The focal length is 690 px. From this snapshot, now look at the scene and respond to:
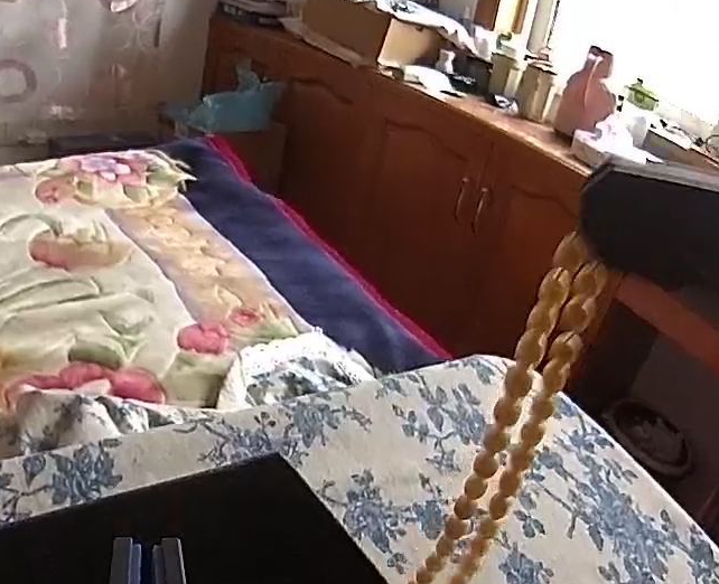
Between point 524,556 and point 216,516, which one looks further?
point 524,556

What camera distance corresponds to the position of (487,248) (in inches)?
61.42

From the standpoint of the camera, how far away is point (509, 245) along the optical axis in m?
1.518

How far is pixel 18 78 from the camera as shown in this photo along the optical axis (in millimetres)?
1782

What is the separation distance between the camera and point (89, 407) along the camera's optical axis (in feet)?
2.010

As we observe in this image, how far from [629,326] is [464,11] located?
1060 millimetres

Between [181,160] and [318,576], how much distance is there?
129.7 centimetres

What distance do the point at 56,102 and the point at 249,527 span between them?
1966 millimetres

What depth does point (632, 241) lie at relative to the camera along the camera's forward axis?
115mm

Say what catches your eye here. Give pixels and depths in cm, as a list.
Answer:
- black jewelry box (261, 523): 24.8 cm

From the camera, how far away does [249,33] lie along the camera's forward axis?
6.654 ft

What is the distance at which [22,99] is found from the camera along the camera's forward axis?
1822mm

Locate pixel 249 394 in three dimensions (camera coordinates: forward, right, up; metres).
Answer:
(0.793, -0.128, -0.120)

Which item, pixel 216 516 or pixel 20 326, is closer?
pixel 216 516

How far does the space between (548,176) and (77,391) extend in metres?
1.071

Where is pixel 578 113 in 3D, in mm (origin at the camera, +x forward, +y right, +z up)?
(1566, 544, 427)

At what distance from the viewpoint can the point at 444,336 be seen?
5.498 ft

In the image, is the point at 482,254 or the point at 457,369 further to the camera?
the point at 482,254
